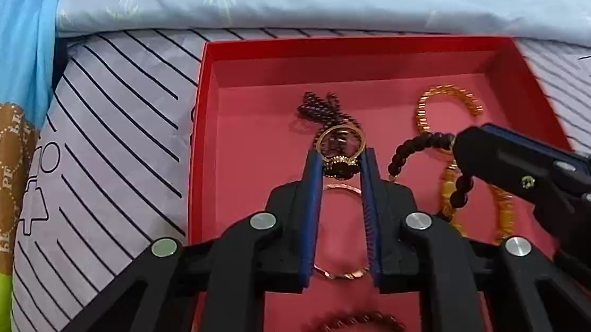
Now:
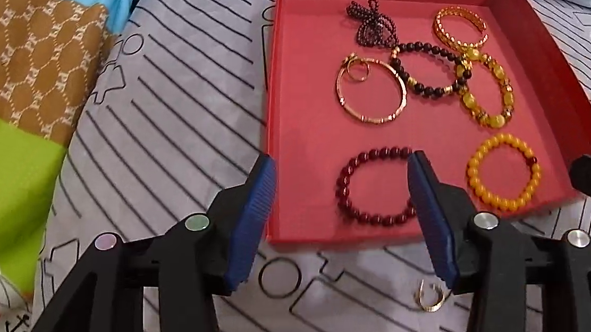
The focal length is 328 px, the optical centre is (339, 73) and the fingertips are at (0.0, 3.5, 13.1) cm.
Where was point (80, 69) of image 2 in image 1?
[3, 189]
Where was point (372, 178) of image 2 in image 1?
out of view
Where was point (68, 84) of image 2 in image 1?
out of view
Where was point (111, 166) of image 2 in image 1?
[54, 315]
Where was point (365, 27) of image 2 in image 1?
[322, 135]
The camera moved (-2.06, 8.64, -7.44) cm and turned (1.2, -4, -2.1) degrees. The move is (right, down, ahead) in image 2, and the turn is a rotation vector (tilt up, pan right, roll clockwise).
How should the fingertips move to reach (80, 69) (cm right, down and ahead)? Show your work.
In image 1: (3, 189)
Lens distortion: too large to triangulate
Depth by eye ≈ 22.6 cm
Right of the camera ≈ -23.3 cm
Down from the camera ≈ -0.4 cm
Offset = (right, down, depth) − fingertips = (-23.3, -0.4, 22.6) − (0.0, 3.5, 13.1) = (-23.3, -3.9, 9.5) cm
Between the fingers? no
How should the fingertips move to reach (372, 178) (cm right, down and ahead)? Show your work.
In image 1: out of view, so can't triangulate
Depth by eye ≈ 20.5 cm
Right of the camera ≈ 2.1 cm
Down from the camera ≈ 6.8 cm
Offset = (right, down, depth) − fingertips = (2.1, 6.8, 20.5) − (0.0, 3.5, 13.1) = (2.1, 3.3, 7.4) cm
Between the fingers? no
